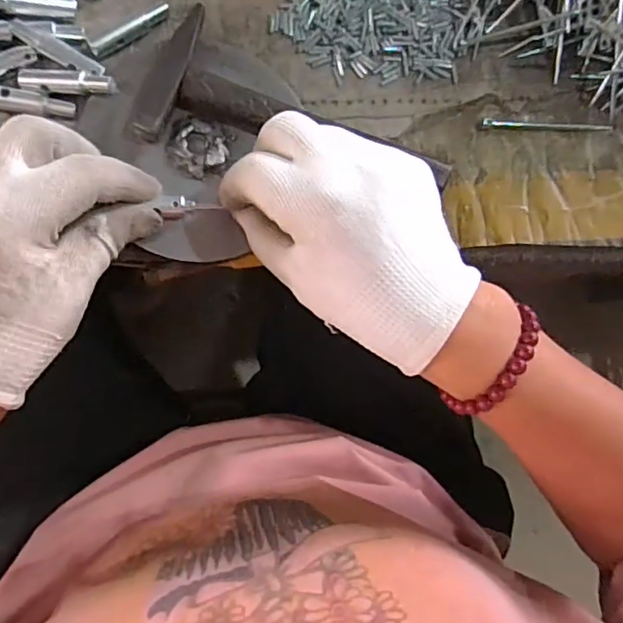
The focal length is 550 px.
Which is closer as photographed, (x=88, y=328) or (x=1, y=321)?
(x=1, y=321)

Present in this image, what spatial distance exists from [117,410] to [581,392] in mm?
372

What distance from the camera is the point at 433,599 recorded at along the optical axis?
244mm

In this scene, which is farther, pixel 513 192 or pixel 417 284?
pixel 513 192

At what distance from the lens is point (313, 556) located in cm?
26.7

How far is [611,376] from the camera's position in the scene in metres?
1.034

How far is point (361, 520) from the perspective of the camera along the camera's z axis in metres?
0.295

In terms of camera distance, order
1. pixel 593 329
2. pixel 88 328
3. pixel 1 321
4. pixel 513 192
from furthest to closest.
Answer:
pixel 593 329 > pixel 88 328 > pixel 513 192 > pixel 1 321

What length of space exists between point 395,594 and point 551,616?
99 millimetres

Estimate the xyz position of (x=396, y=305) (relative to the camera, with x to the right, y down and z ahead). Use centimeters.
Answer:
(3.7, -0.3, 24.4)

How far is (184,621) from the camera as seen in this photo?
24.3 cm

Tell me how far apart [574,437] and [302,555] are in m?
0.143

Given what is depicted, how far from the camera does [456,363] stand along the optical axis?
259 mm

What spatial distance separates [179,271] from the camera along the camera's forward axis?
0.323 metres

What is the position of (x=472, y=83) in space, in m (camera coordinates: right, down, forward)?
(0.102, -0.145, 0.349)

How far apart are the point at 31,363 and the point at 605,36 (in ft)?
1.246

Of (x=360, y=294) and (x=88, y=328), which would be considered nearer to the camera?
(x=360, y=294)

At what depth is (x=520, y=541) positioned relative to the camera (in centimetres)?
61.7

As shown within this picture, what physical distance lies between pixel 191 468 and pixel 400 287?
207 millimetres

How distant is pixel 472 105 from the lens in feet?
1.144

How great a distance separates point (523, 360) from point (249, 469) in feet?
0.615

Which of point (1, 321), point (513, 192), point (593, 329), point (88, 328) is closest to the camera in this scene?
point (1, 321)

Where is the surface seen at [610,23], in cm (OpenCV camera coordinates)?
(18.5, -17.8, 34.1)
